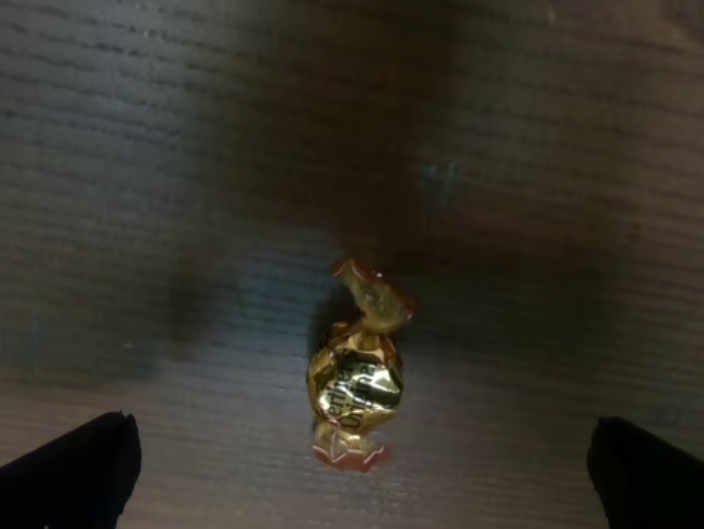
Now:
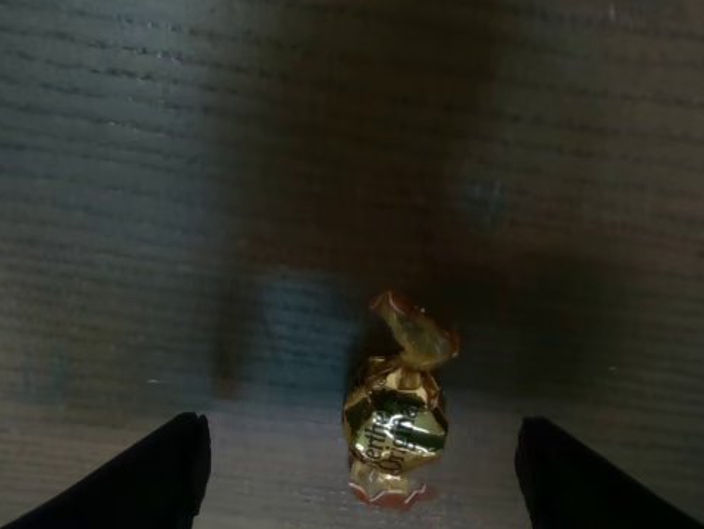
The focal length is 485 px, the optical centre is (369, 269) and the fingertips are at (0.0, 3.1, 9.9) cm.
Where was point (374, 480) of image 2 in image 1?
[335, 442]
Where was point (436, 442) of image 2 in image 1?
[391, 400]
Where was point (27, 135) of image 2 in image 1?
[17, 103]
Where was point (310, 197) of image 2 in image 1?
[281, 172]
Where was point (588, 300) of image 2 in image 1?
[532, 276]
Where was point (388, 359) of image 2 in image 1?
[350, 324]
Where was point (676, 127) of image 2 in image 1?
[609, 120]
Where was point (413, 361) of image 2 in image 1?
[373, 324]
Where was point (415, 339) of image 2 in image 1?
[375, 304]
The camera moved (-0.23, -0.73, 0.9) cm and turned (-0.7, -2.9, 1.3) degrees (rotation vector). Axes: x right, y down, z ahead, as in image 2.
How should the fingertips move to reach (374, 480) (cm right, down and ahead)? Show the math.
Match in image 1: (335, 442)
Lens distortion: small
Without the rotation = (335, 442) rotated by (0.7, 2.9, -1.3) degrees = (364, 435)
Shift in y = 435 - 480 = -45 px
Pixels from centre = 435 - 269 = 166 px
Depth = (focal length * move down - pixels from centre * move ahead) / shift = (485 * (-0.73) - 166 * 0.9) / (-45) = (-354.05 - 149.4) / (-45) = -503.45 / (-45) = 11.2 cm
Right of the camera = (x - centre x) * depth / focal length = (374 - 369) * 11.2 / 485 = 0.1 cm
Down from the camera = (y - centre y) * depth / focal length = (480 - 269) * 11.2 / 485 = 4.9 cm
From the fingertips = (right, down, depth) - fingertips = (0.1, 4.9, 11.2) - (0.0, 3.1, 9.9) = (0.1, 1.8, 1.3) cm
Would the fingertips close on that exact spot? no
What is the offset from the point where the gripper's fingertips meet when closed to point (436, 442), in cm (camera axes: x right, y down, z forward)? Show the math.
Match in image 1: (391, 400)
Lens distortion: small
Without the rotation = (391, 400) rotated by (0.7, 2.9, -1.3) degrees = (418, 393)
Shift in y = 393 - 442 = -49 px
Pixels from centre = 393 - 269 = 124 px
Depth = (focal length * move down - pixels from centre * move ahead) / shift = (485 * (-0.73) - 124 * 0.9) / (-49) = (-354.05 - 111.6) / (-49) = -465.65 / (-49) = 9.5 cm
Right of the camera = (x - centre x) * depth / focal length = (436 - 369) * 9.5 / 485 = 1.3 cm
Down from the camera = (y - centre y) * depth / focal length = (442 - 269) * 9.5 / 485 = 3.4 cm
From the fingertips = (right, down, depth) - fingertips = (1.3, 3.4, 9.5) - (0.0, 3.1, 9.9) = (1.3, 0.3, -0.4) cm
Would the fingertips close on that exact spot? yes
